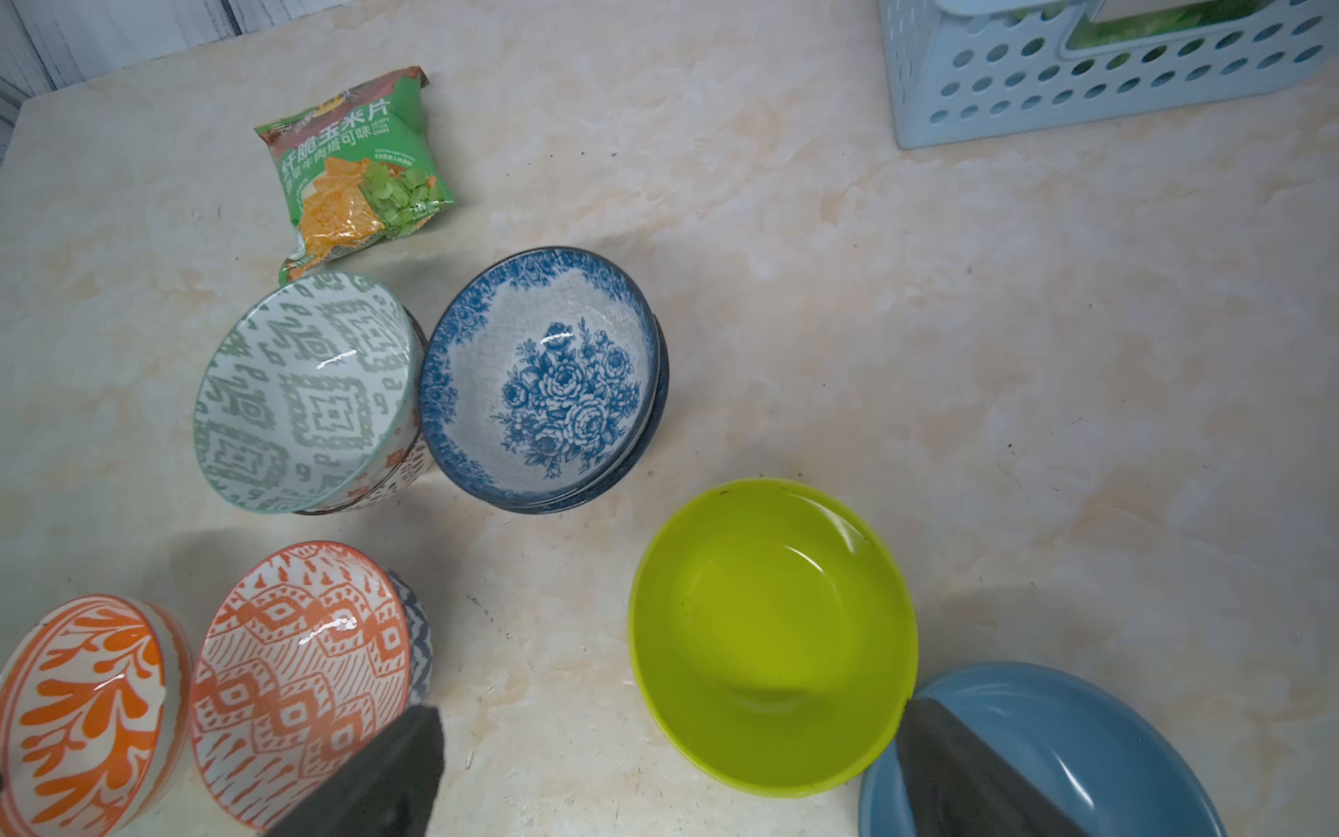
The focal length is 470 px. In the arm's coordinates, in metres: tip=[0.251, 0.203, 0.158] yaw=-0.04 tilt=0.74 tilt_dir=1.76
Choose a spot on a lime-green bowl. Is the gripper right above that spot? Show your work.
Lime-green bowl: at (772, 637)
Spot straight below the gripper: (724, 627)
Gap right in the picture ≈ 0.022 m
Gap up in the picture ≈ -0.004 m
Picture right, in the arm's axes = (cos(yaw), sin(yaw)) = (cos(-0.04), sin(-0.04)) = (0.999, -0.040)
Picture up, in the arm's axes = (-sin(yaw), cos(yaw)) = (0.040, 0.999)
Move = gap right × picture right + gap up × picture up = 0.022 × (0.999, -0.040) + (-0.004) × (0.040, 0.999) = (0.022, -0.005) m
Target = tip + move = (0.251, 0.203) + (0.022, -0.005) = (0.273, 0.198) m
Distance to move = √(0.022² + (-0.005)²) = 0.023 m
Lined up (within 0.02 m)? 0.023 ≥ 0.02, so no
